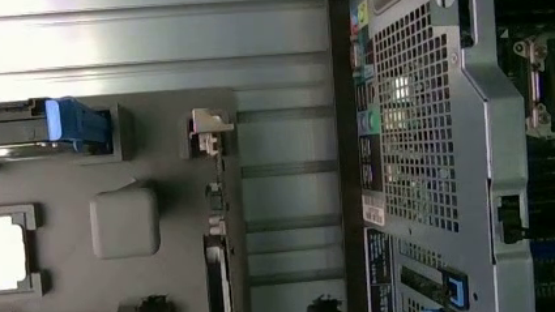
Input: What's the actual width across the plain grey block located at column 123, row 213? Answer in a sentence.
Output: The true width of the plain grey block located at column 123, row 213 is 29 millimeters.
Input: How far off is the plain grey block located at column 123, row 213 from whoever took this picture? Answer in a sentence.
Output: The scene depth at the plain grey block located at column 123, row 213 is 224 millimeters.
